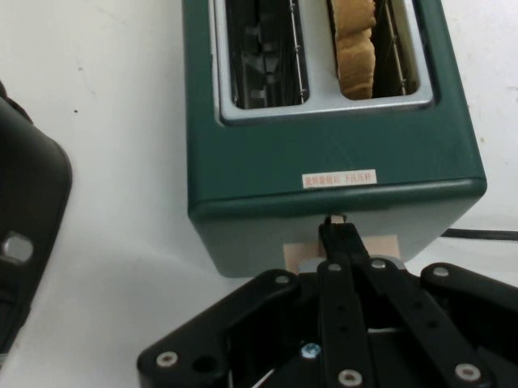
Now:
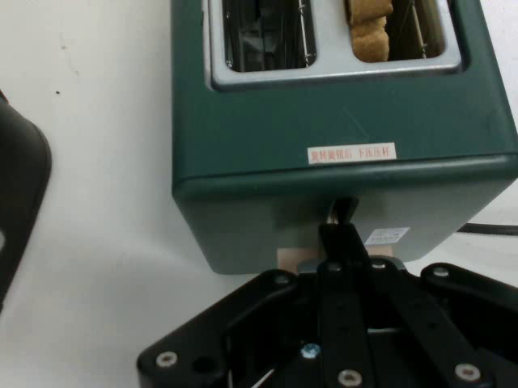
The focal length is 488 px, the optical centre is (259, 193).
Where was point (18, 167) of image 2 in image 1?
[44, 183]
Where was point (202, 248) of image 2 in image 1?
[212, 256]
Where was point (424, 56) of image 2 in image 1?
[403, 91]
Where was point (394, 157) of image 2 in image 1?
[375, 181]
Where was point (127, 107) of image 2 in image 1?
[140, 124]
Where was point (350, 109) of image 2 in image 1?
[338, 140]
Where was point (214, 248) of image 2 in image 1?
[222, 256]
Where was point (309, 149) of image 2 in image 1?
[303, 176]
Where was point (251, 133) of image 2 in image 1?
[254, 162]
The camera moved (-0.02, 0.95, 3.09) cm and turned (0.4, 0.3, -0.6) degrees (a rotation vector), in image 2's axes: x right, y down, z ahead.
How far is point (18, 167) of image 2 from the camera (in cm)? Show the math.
In image 1: (44, 183)
Lens distortion: small
With the camera's turn undone = (44, 183) rotated by (-0.4, -0.3, 0.6) degrees = (41, 184)
Parallax in x = 41 − 18 = 23 px
Pixels from centre = 41 − 259 = -218 px
Depth = (focal length × move right − pixels from centre × move ahead) / parallax = (488 × (-0.02) − (-218) × 3.09) / 23 = (-9.76 − (-673.62)) / 23 = 663.86 / 23 = 28.9 cm
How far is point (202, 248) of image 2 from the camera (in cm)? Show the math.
In image 1: (212, 256)
Lens distortion: small
With the camera's turn undone = (212, 256) rotated by (-0.4, -0.3, 0.6) degrees = (209, 259)
Parallax in y = 259 − 248 = 11 px
Pixels from centre = 259 − 193 = 66 px
Depth = (focal length × move down − pixels from centre × move ahead) / parallax = (488 × 0.95 − 66 × 3.09) / 11 = (463.6 − 203.94) / 11 = 259.66 / 11 = 23.6 cm
